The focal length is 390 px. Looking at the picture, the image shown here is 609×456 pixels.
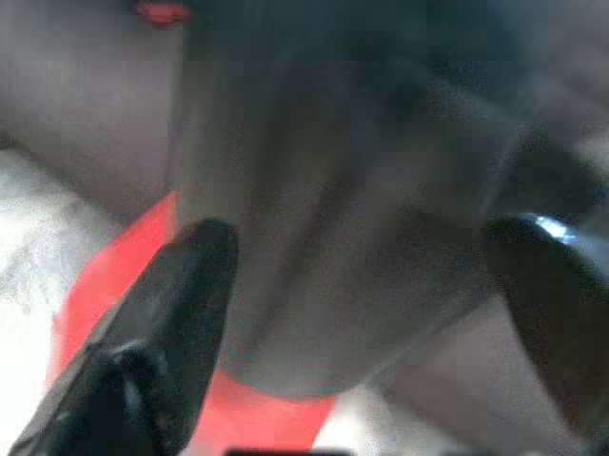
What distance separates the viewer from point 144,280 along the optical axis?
0.218 feet

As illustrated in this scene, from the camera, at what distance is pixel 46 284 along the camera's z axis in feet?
2.35

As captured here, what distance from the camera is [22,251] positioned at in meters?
0.74

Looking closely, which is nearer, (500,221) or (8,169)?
(500,221)

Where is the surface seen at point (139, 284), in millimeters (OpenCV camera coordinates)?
(-29, 11, 66)

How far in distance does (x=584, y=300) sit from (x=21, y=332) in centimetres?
81.9

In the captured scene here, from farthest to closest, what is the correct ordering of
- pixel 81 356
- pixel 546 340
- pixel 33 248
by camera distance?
pixel 33 248
pixel 546 340
pixel 81 356

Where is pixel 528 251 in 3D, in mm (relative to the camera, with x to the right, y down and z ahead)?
(49, 6, 84)

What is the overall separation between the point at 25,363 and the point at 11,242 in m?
0.27

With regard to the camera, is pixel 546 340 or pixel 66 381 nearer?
pixel 66 381

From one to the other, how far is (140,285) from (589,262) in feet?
0.26

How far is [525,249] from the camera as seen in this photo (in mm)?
85

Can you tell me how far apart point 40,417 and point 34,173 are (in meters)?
1.00

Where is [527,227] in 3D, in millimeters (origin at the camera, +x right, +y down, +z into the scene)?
(48, 1, 82)

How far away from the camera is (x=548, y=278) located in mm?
78

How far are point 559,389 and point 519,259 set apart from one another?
28 millimetres

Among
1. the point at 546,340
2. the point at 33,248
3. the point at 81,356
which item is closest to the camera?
the point at 81,356

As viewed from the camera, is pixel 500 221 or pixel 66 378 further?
pixel 500 221

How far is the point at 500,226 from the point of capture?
0.314ft

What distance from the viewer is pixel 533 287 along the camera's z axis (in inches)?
3.27

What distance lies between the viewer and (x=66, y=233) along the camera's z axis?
80.8cm

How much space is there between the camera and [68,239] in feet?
2.62
